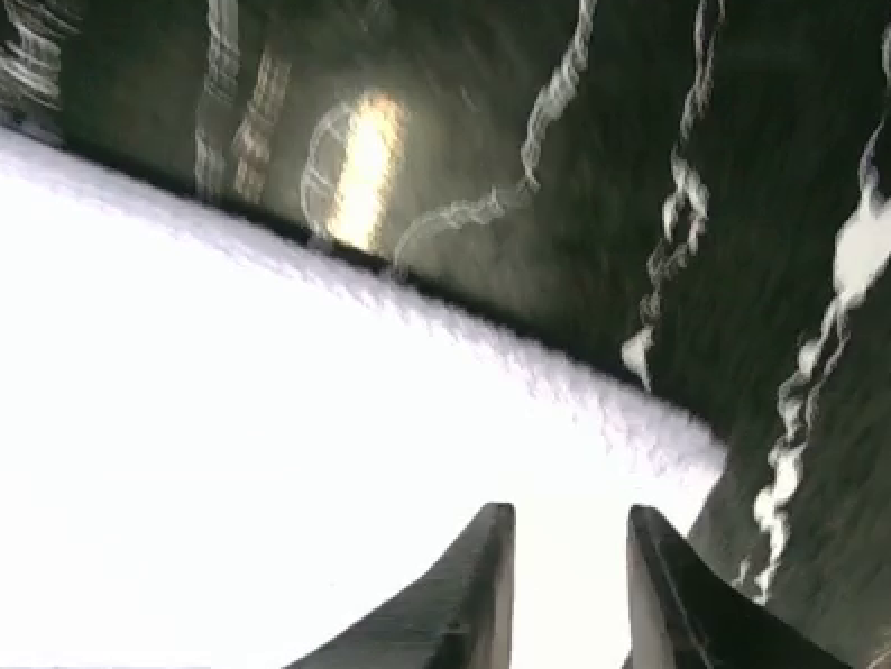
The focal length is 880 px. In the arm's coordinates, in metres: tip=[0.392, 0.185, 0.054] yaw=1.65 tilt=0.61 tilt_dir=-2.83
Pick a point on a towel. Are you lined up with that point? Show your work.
Towel: at (162, 438)
Where the gripper would land if lowered straight down: (603, 440)
Error right in the picture ≈ -0.102 m
Error up in the picture ≈ -0.002 m
Picture right, in the arm's axes = (cos(yaw), sin(yaw)) = (cos(1.65), sin(1.65)) = (-0.079, 0.997)
Picture up, in the arm's axes = (-sin(yaw), cos(yaw)) = (-0.997, -0.079)
Move = error right × picture right + error up × picture up = -0.102 × (-0.079, 0.997) + (-0.002) × (-0.997, -0.079) = (0.010, -0.102) m
Target = tip + move = (0.392, 0.185) + (0.010, -0.102) = (0.402, 0.083) m
Length of the move = √(0.010² + (-0.102)²) = 0.102 m
Lined up (within 0.02 m)? 0.102 ≥ 0.02, so no
